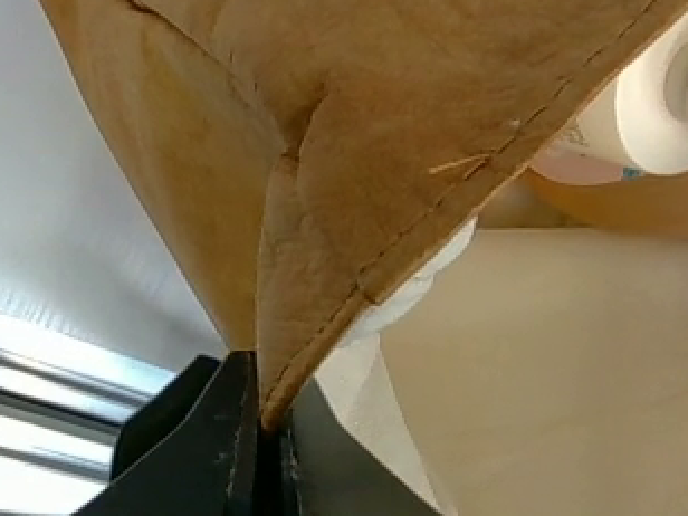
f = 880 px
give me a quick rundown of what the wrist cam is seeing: A brown, leathery or cloth-like piece with a stitched edge fills the top and middle, narrowing down to the dark gripper at the bottom. There's a white roll at the upper right above a beige surface. The left side is shiny silver-grey with bright horizontal bands lower down.
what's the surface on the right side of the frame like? It's a plain, smooth beige surface.
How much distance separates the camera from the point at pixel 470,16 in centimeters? 11.8
